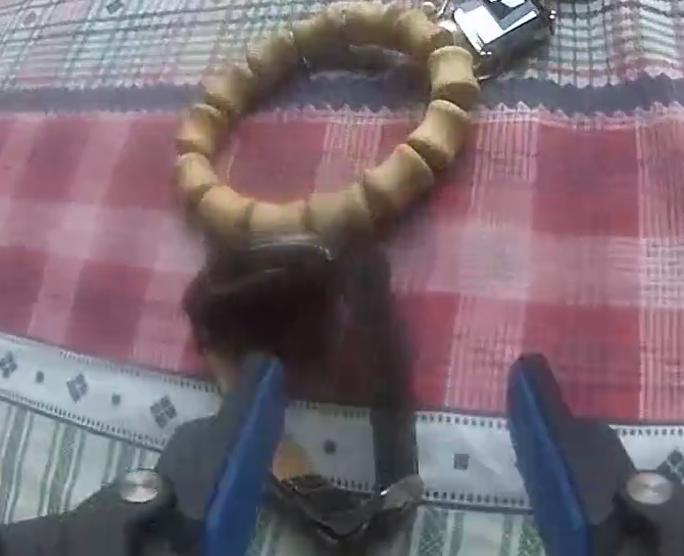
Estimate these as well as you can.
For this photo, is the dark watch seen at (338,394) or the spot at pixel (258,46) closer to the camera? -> the dark watch seen at (338,394)
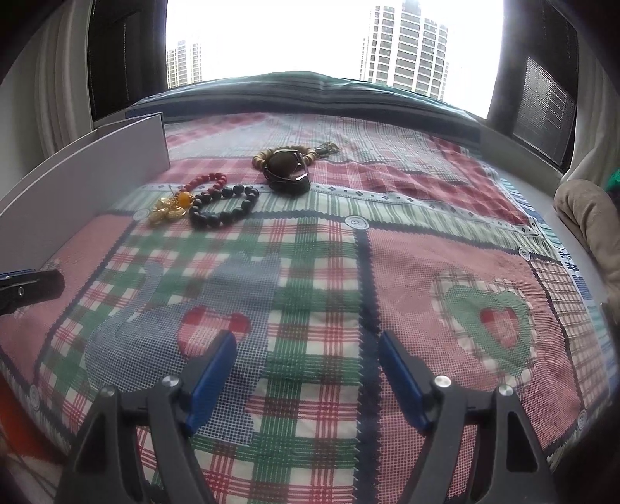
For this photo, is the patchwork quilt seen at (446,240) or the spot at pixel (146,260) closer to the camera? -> the spot at pixel (146,260)
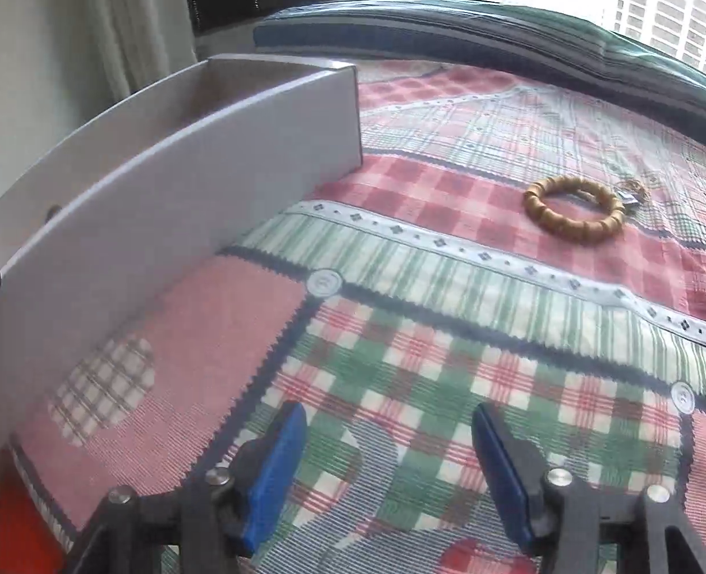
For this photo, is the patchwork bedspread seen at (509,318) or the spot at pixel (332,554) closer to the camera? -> the spot at pixel (332,554)
